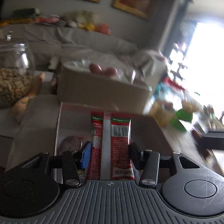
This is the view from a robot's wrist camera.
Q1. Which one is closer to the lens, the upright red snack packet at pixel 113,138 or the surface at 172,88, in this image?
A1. upright red snack packet at pixel 113,138

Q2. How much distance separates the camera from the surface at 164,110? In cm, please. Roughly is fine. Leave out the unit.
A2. 37

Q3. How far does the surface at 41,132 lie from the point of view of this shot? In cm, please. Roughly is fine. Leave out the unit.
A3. 23

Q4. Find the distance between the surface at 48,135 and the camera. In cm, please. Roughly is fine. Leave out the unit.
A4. 23

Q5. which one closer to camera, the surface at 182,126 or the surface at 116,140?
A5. surface at 116,140

